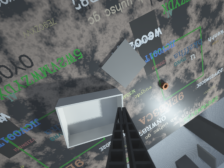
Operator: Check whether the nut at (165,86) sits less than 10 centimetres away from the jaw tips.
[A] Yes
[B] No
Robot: B
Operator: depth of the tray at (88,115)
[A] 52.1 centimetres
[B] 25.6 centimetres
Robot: B
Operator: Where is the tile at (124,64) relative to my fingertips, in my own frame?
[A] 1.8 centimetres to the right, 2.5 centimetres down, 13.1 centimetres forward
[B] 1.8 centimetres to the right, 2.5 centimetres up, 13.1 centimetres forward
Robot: B
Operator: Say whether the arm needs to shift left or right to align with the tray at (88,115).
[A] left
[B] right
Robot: A
